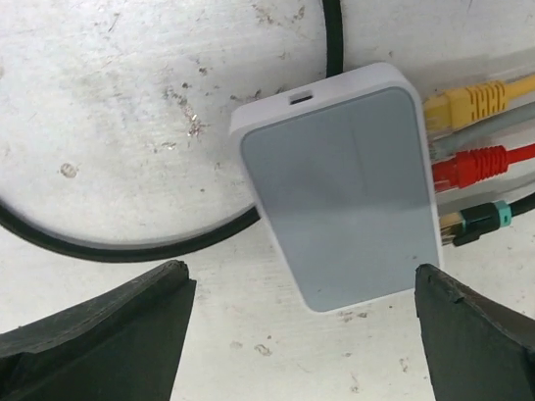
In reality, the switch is 69mm wide.
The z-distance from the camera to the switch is 166mm.
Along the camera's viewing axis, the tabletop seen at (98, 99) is 170mm out.
